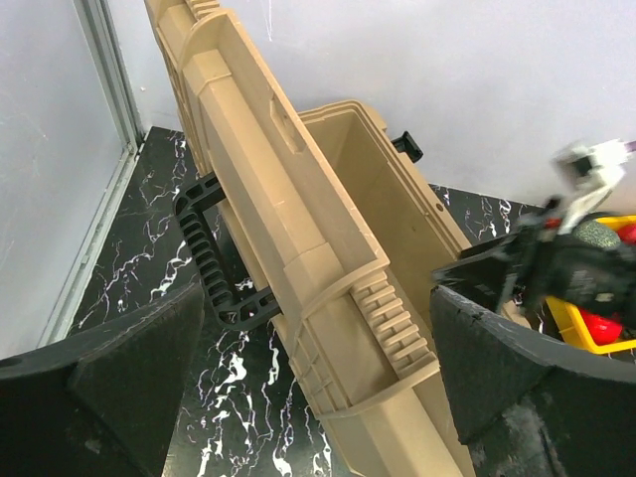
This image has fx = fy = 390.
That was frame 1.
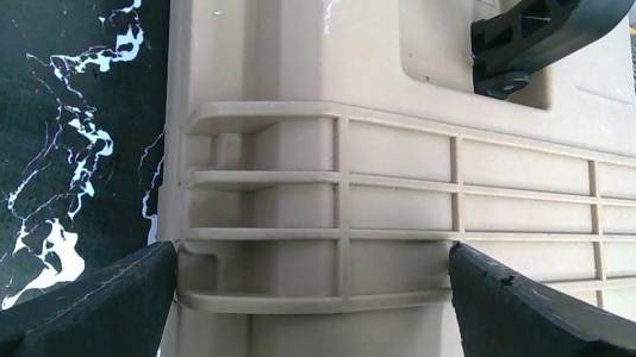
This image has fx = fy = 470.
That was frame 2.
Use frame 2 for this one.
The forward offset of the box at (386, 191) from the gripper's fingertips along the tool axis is 0.012 m.
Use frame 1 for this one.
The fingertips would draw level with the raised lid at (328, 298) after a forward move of 0.026 m.
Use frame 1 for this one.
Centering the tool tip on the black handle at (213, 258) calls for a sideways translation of 0.091 m to the left.
